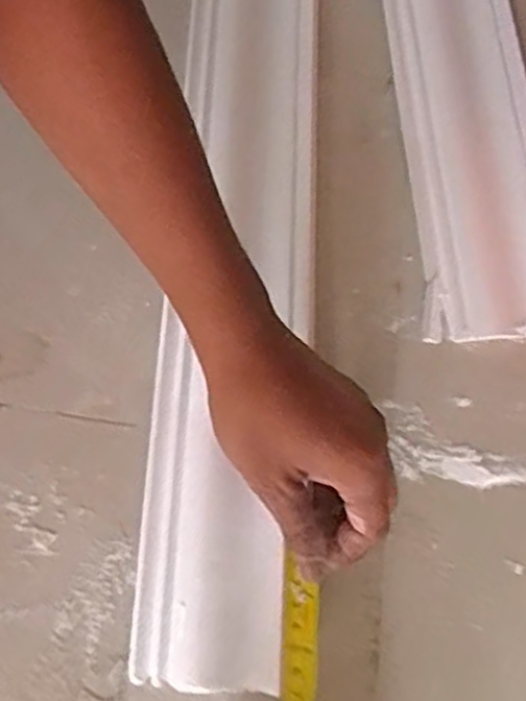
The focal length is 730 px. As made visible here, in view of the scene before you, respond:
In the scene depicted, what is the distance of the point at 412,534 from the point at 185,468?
13.7 cm

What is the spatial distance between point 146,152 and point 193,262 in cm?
5.7

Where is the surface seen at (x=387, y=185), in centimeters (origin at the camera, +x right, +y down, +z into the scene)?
(8.7, -11.6, 50.3)

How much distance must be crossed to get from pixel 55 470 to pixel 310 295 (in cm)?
18.7

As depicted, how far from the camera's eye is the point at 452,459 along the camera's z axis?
47.3 cm

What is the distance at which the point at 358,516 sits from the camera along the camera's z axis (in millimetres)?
403

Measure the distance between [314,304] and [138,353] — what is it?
0.385 ft

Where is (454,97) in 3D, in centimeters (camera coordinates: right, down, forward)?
(13.9, -18.3, 50.8)

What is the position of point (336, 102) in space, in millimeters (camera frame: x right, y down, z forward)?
(55, -181, 514)

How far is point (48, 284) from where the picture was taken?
1.549 ft

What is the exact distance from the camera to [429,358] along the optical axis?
0.48 metres

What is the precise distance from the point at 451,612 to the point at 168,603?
15.7 cm

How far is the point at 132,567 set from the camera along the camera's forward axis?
45.1cm

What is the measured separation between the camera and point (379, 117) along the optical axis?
0.51 metres

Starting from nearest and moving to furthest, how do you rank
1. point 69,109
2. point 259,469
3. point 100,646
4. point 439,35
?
1. point 69,109
2. point 259,469
3. point 100,646
4. point 439,35

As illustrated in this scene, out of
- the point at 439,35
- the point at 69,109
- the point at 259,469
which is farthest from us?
the point at 439,35

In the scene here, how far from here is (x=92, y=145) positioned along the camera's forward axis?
1.058ft

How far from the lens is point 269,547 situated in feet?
1.43

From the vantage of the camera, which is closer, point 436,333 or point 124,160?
point 124,160

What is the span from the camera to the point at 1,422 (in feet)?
1.51

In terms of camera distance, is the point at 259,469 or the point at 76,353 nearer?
the point at 259,469
